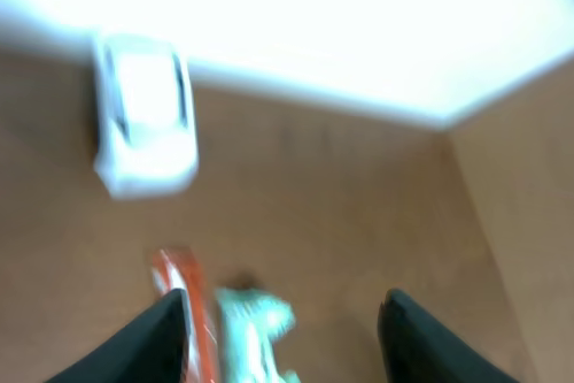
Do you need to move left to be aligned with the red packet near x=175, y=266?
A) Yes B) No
A
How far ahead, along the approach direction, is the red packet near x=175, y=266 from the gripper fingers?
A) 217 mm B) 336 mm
A
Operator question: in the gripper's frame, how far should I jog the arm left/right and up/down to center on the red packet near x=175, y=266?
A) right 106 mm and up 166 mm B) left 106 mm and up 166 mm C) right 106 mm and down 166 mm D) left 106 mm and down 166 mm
D
